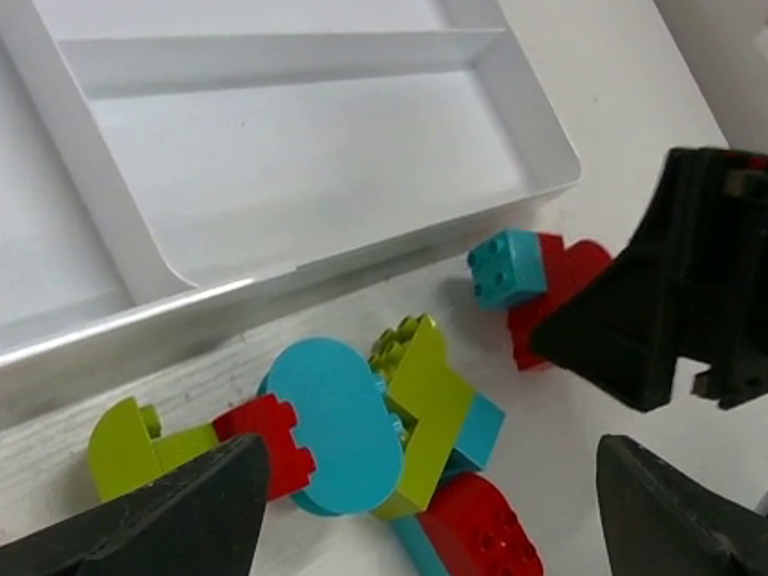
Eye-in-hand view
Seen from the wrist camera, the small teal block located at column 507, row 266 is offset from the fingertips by 25mm right.
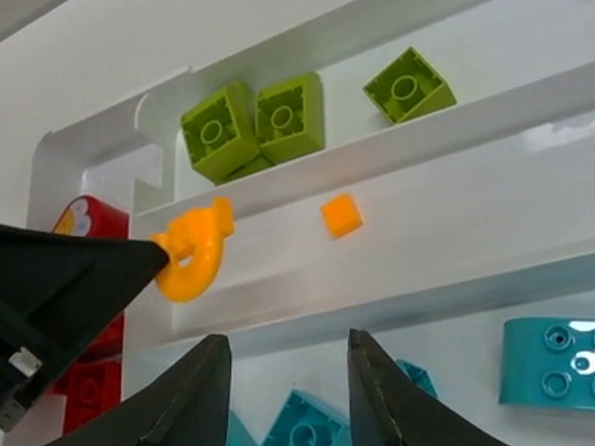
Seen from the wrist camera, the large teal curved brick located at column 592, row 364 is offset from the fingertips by 101mm right.
